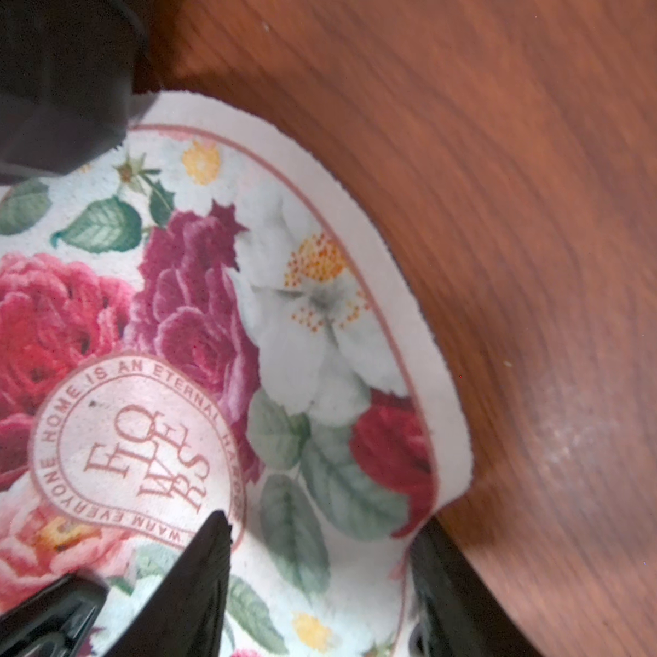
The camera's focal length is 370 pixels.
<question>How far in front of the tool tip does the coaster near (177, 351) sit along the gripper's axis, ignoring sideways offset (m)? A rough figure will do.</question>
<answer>About 0.02m, forward only.</answer>
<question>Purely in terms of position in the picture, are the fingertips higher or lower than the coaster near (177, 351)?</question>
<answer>The fingertips are lower in the picture.</answer>
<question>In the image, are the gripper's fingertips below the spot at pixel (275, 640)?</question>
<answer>No.</answer>
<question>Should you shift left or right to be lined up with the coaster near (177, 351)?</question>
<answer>From what I can see, left.</answer>
